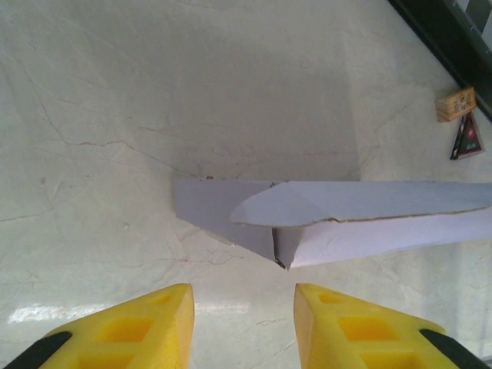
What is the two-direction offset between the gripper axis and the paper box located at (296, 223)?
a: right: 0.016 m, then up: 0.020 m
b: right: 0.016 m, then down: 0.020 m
a: right: 0.016 m, then up: 0.020 m
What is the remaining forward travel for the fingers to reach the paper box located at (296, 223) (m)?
0.012 m
